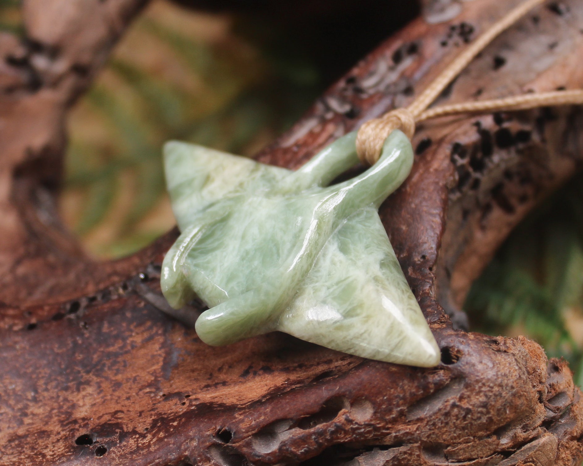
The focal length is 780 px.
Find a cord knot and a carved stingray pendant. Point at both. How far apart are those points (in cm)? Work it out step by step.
Cord knot: at (381, 133), depth ≈ 10.8 cm
Carved stingray pendant: at (294, 251), depth ≈ 9.9 cm
Offset in the image plane ≈ 2.0 cm
Depth offset = 10.8 - 9.9 = 0.9 cm
Distance = √(offset in the image plane² + depth offset²) = √(2.0² + 0.9²) = 2.2 cm
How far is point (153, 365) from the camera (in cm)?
10.9
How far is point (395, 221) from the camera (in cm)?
11.0
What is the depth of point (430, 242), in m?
0.107
